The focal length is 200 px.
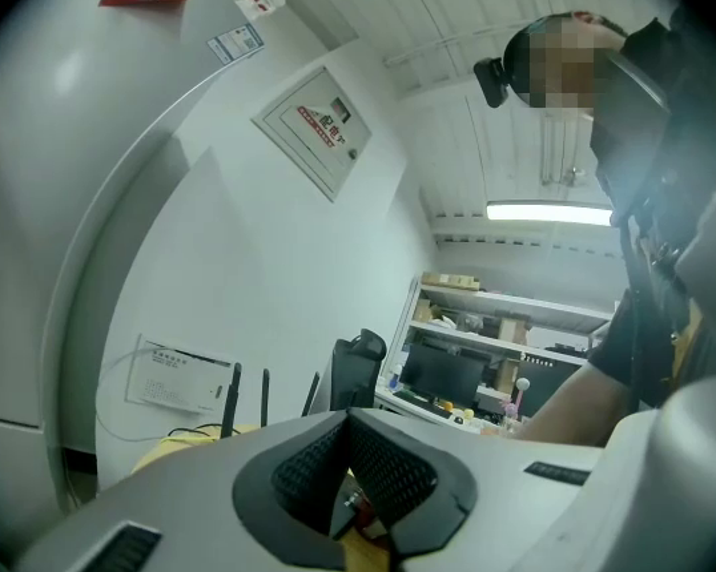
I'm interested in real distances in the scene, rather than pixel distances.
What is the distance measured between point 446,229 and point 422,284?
86.9cm

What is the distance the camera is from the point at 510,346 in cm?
141.1

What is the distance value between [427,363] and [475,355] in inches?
36.47

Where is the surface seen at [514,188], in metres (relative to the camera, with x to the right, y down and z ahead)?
(1.523, -0.991, 1.624)

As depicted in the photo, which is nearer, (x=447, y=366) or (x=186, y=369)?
(x=186, y=369)

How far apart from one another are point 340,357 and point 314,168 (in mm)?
911

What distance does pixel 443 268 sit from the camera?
2689 millimetres

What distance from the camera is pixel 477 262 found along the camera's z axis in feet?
8.085

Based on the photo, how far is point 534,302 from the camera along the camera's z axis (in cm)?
144.9

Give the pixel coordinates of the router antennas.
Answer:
(233, 394)

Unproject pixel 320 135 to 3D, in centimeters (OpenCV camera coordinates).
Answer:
(-15.8, -66.6, 77.5)

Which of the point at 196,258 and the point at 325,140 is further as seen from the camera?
the point at 325,140

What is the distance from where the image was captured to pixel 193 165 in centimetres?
44.8

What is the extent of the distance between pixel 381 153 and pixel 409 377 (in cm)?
162.1

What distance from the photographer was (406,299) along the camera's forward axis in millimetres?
2089

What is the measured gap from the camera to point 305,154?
0.738m

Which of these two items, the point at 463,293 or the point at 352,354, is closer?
the point at 352,354

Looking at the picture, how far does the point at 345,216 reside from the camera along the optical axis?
0.957 metres
